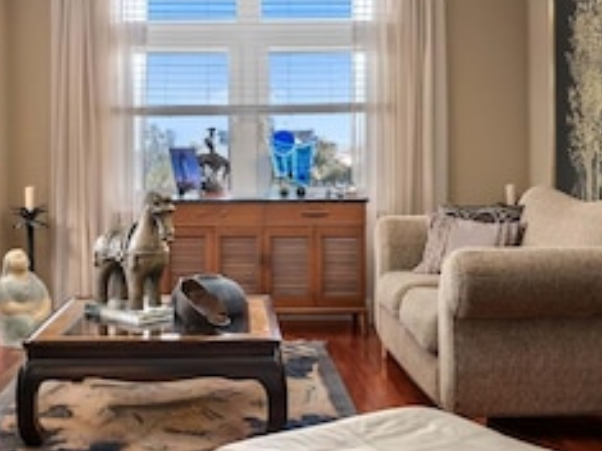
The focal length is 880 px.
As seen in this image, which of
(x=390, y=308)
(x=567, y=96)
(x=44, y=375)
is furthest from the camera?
(x=567, y=96)

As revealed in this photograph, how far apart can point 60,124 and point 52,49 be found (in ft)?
1.59

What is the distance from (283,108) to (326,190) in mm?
626

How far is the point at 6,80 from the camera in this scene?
18.2 ft

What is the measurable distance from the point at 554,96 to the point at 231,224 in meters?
2.11

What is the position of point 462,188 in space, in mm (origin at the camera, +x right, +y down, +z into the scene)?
(1073, -256, 5969)

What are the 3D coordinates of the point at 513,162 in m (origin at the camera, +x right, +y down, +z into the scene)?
(1.42, -0.43, 5.98)

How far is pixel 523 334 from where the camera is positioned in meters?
3.32

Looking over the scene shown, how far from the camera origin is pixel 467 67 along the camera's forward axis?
590 centimetres

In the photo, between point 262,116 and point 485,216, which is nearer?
point 485,216

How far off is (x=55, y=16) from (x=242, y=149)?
1499 mm

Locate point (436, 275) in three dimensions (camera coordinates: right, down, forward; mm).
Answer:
(671, 243, 4462)

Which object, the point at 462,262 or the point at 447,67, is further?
the point at 447,67

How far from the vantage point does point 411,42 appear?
5.75 m

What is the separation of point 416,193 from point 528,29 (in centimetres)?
133

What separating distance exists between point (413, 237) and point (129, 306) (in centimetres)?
187

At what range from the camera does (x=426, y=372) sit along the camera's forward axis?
3633 millimetres

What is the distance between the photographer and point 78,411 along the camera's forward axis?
3.61 m

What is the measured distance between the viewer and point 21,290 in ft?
16.3

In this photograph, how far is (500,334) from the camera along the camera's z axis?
3.31 m

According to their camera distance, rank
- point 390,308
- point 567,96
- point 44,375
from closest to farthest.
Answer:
point 44,375 < point 390,308 < point 567,96

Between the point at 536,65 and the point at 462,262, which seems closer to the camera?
the point at 462,262

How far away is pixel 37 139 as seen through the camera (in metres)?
5.72
